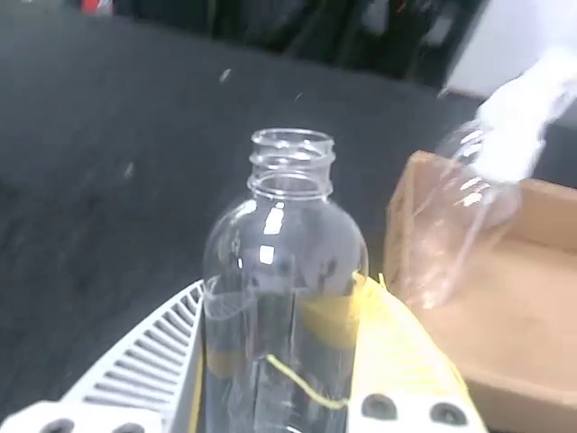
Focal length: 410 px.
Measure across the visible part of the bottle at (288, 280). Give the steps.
Physical size ≈ 3.8 cm
Edge pixels: (205, 280), (354, 280)
Size in the image = 354 − 205 = 149 px
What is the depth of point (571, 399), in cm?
18.1
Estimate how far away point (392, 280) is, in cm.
24.9
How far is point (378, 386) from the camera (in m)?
0.084
